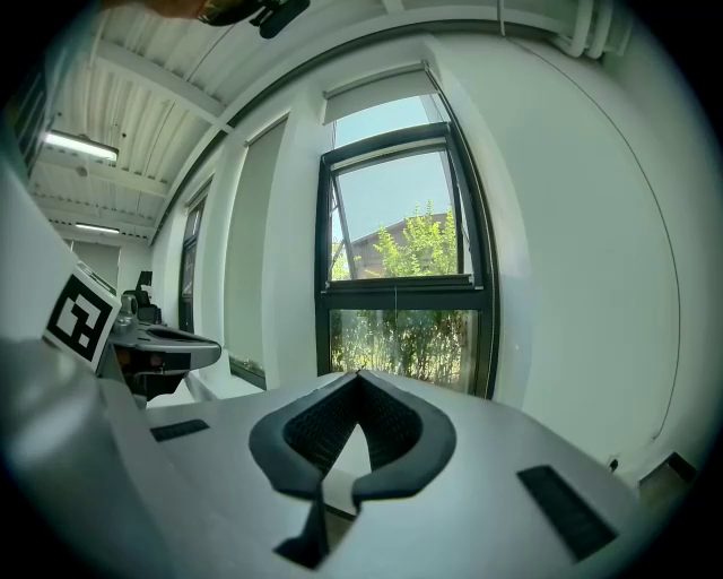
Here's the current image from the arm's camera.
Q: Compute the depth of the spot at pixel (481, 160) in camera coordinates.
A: Roughly 47.4 centimetres.
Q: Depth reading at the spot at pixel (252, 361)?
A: Roughly 90.1 centimetres.
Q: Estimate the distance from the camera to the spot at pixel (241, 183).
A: Roughly 111.7 centimetres.
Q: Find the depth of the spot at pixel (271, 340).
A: Roughly 58.3 centimetres.
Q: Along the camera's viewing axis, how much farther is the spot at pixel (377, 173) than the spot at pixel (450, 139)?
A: Roughly 27.5 centimetres.
